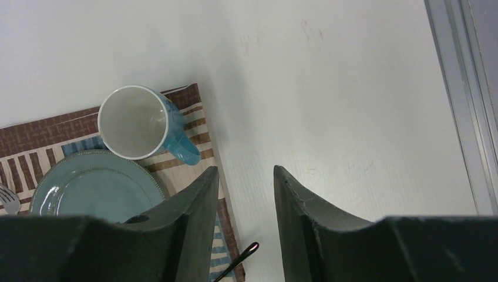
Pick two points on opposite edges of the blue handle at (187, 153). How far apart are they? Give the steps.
Real span ≈ 4.0 cm
Opposite edges: (173, 139), (197, 163)
Span in the image = sqrt((197 - 173)^2 + (163 - 139)^2) = 34 px
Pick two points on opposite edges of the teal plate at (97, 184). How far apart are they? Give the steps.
Real span ≈ 18.3 cm
Opposite edges: (41, 179), (161, 191)
Span in the image = sqrt((161 - 41)^2 + (191 - 179)^2) = 121 px
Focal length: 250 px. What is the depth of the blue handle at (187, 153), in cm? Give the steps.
Depth = focal length * real span / span in the image = 250 * 4.0 / 34 = 29.4 cm
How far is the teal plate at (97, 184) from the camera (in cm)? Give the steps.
Depth = focal length * real span / span in the image = 250 * 18.3 / 121 = 37.8 cm
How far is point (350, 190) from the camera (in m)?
0.368
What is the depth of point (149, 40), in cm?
38.2
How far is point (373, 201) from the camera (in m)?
0.366
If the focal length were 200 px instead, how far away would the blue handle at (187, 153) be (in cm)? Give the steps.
Depth = focal length * real span / span in the image = 200 * 4.0 / 34 = 23.5 cm
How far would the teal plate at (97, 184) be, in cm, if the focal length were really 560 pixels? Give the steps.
Depth = focal length * real span / span in the image = 560 * 18.3 / 121 = 84.7 cm
